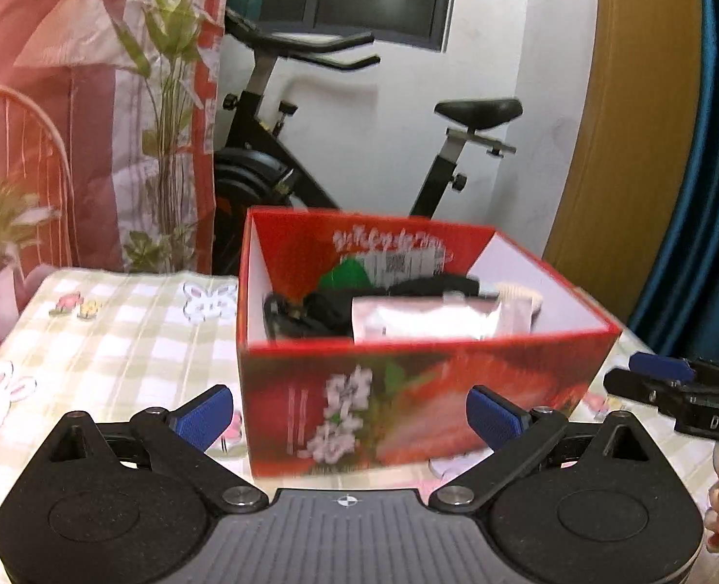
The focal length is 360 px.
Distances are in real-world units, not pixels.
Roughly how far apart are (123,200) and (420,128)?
0.98 m

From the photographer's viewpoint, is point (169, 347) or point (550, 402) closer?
point (550, 402)

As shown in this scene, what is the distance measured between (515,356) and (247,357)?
16.9 centimetres

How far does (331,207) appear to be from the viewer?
3.435 feet

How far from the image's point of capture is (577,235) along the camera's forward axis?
690 mm

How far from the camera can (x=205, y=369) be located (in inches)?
12.82

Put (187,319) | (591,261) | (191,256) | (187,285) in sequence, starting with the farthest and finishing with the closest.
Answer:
(191,256)
(591,261)
(187,285)
(187,319)

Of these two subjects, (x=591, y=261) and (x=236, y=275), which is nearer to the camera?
(x=591, y=261)

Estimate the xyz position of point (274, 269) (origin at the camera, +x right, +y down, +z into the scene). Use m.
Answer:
(-0.094, -0.025, 0.394)

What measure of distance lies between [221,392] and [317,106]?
124.1cm

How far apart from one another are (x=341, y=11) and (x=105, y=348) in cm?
138.1

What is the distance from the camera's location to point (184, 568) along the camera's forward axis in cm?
3.7

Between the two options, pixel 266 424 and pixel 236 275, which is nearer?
pixel 266 424

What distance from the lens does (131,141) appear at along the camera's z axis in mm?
542

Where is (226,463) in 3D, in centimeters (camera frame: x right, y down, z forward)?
(-10.1, 13.1, 24.2)

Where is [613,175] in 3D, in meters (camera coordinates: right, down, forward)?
(0.548, -0.254, 0.613)

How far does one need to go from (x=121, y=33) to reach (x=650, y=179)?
1.09 m

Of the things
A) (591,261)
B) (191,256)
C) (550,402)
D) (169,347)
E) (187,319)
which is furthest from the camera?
(191,256)

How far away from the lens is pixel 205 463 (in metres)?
0.07

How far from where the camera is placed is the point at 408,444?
0.817ft

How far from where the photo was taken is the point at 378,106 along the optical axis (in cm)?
114.2

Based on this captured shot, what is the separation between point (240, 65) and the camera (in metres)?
0.95

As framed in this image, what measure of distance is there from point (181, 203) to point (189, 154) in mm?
123
